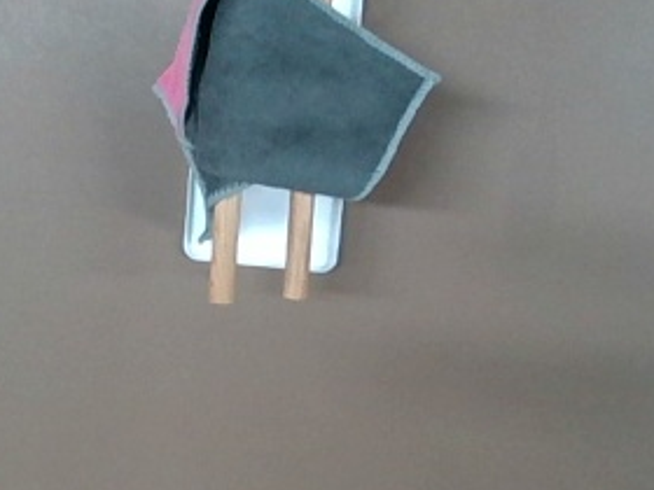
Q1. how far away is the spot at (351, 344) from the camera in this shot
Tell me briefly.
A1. Around 25.3 in.

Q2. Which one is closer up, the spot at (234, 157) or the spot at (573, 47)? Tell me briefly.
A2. The nearer one is the spot at (234, 157).

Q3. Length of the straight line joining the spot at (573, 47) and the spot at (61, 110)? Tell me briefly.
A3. Around 13.7 in.

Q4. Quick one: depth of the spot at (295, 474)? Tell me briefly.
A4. Roughly 25.9 in from the viewpoint.

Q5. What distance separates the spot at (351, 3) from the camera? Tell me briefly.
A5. The spot at (351, 3) sits about 23.4 in away.

